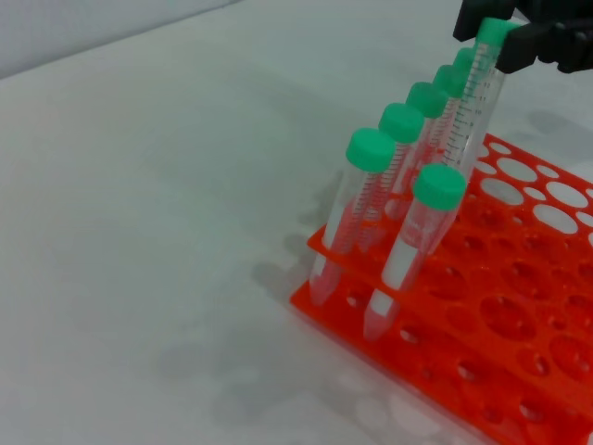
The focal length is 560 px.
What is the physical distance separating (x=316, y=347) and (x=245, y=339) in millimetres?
39

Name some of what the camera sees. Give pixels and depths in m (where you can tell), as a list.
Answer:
- capped tubes (389, 198): 0.333 m
- held tube (474, 97)

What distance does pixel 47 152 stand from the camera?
0.377m

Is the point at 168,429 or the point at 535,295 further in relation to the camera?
the point at 535,295

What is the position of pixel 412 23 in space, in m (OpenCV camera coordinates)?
(0.153, -0.253, 0.712)

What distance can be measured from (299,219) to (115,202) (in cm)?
11.9

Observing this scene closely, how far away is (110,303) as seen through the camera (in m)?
0.298

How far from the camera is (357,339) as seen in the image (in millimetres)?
304

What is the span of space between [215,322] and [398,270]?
10.3 cm

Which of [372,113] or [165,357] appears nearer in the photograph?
[165,357]

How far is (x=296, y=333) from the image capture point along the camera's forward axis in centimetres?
30.9

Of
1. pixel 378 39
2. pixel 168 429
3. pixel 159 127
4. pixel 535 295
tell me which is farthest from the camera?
pixel 378 39

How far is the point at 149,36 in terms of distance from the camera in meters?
0.532

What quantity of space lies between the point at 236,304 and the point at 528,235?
0.187m

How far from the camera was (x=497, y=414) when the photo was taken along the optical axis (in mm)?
288

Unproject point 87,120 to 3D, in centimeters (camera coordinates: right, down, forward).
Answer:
(-14.8, -7.6, 41.4)

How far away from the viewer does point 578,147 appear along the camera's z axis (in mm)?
551

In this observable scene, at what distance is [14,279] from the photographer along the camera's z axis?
0.973ft
